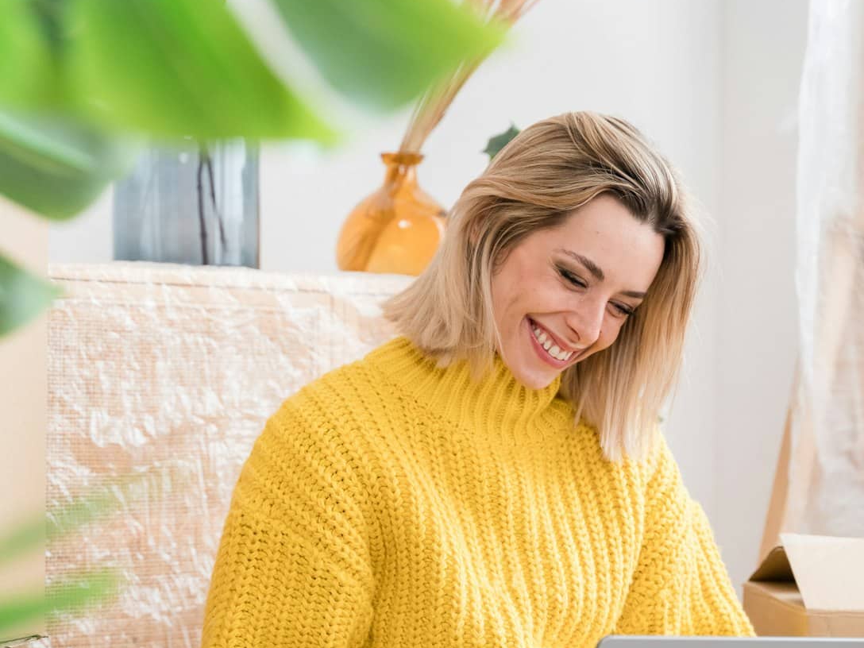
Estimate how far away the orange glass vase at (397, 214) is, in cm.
169.4
